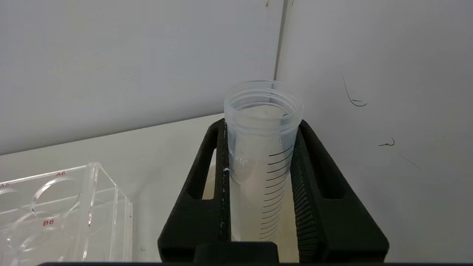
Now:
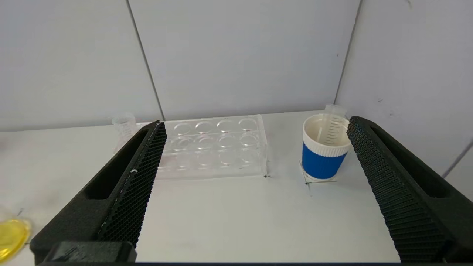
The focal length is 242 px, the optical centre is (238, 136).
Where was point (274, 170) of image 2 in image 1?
out of view
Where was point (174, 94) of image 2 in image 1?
out of view
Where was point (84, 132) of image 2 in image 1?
out of view
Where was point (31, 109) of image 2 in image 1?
out of view
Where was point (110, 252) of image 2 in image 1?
on the gripper
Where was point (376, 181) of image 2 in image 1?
on the gripper
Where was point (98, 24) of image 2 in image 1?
out of view
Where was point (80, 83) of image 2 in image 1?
out of view
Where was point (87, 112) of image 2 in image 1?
out of view
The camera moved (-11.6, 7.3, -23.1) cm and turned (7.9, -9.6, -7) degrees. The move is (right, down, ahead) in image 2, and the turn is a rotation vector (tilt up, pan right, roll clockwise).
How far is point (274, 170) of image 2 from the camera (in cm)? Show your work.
Match in image 1: out of view, so can't triangulate
Estimated depth ≈ 41.9 cm
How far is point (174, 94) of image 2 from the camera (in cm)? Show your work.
Match in image 1: out of view, so can't triangulate
Estimated depth ≈ 51.3 cm
